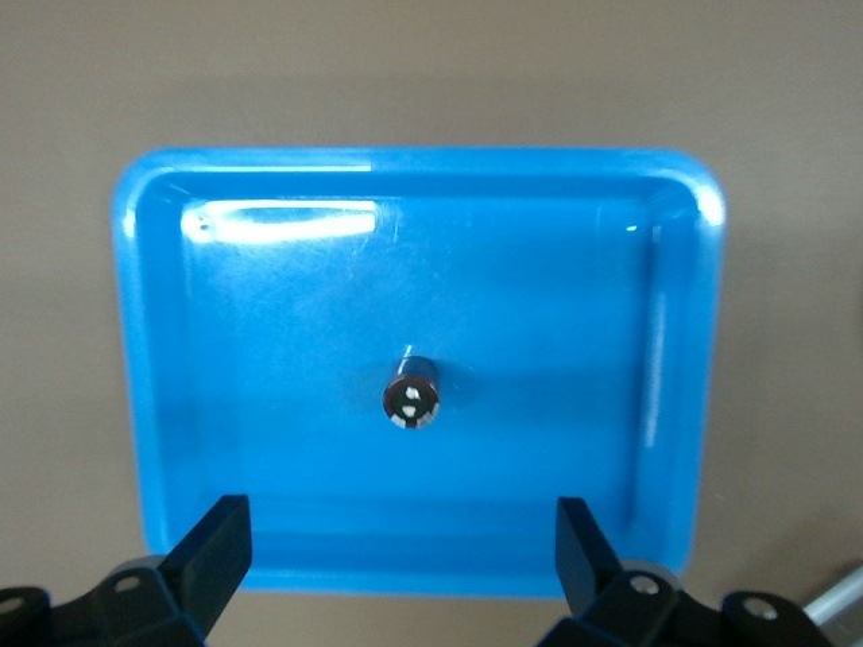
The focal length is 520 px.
Width of the tray at (150, 403) please.
It's about 33 cm across.
Let me check the distance from the capacitor at (411, 399) to the tray at (150, 403).
The distance is about 16 cm.
